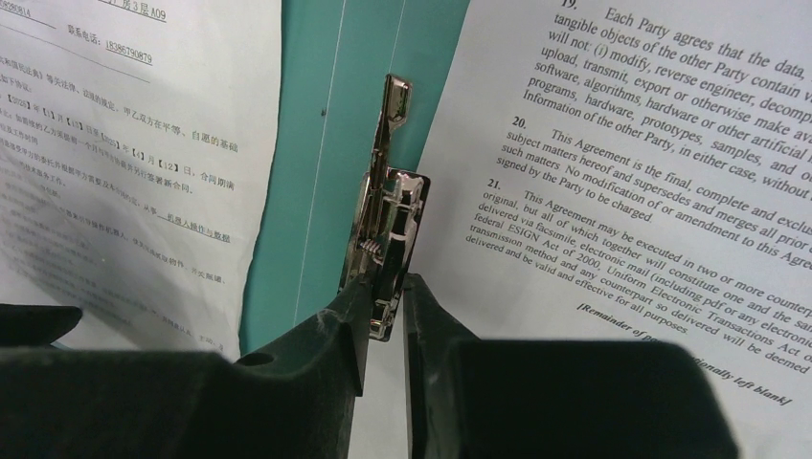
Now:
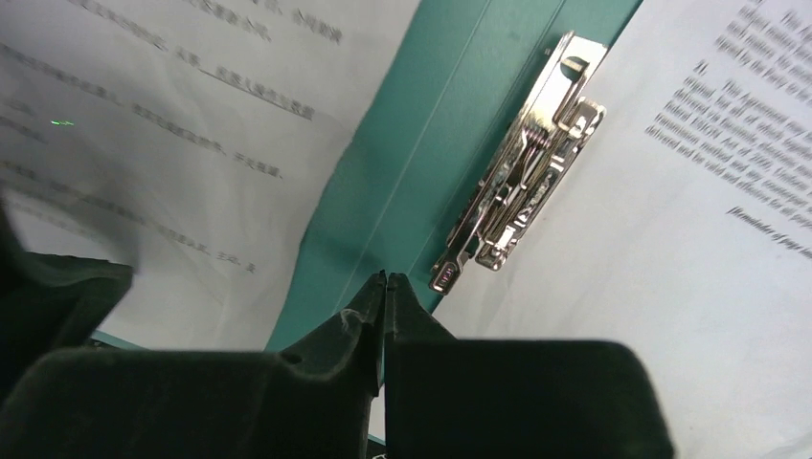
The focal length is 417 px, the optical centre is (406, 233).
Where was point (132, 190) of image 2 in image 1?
[143, 293]
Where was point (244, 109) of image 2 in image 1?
[190, 238]
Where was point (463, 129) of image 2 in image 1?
[328, 244]
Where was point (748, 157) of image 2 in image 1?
[574, 257]
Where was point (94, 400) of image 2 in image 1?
on the gripper
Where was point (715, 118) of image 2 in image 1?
[530, 222]
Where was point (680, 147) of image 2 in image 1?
[506, 250]
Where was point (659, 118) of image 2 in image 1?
[474, 228]
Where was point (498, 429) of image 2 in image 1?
on the gripper
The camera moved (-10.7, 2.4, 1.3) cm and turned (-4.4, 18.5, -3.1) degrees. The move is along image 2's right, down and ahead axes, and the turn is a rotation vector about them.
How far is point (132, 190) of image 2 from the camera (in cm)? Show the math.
Match in image 1: (143, 293)
Lens distortion: small
With the camera's turn undone = (143, 293) rotated by (4.4, -18.5, 3.1) degrees = (-104, 252)
Parallax in x = -104 - 132 = -236 px
Pixels from centre = -104 - 406 = -510 px
Depth = (focal length · move right - pixels from centre · move ahead) / parallax = (417 · (-10.7) - (-510) · 1.3) / (-236) = (-4461.9 - (-663)) / (-236) = -3798.9 / (-236) = 16.1 cm
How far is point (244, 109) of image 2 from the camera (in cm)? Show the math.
Match in image 1: (190, 238)
Lens distortion: small
With the camera's turn undone = (190, 238) rotated by (4.4, -18.5, 3.1) degrees = (-24, 183)
Parallax in x = -24 - 244 = -268 px
Pixels from centre = -24 - 406 = -430 px
Depth = (focal length · move right - pixels from centre · move ahead) / parallax = (417 · (-10.7) - (-430) · 1.3) / (-268) = (-4461.9 - (-559)) / (-268) = -3902.9 / (-268) = 14.6 cm
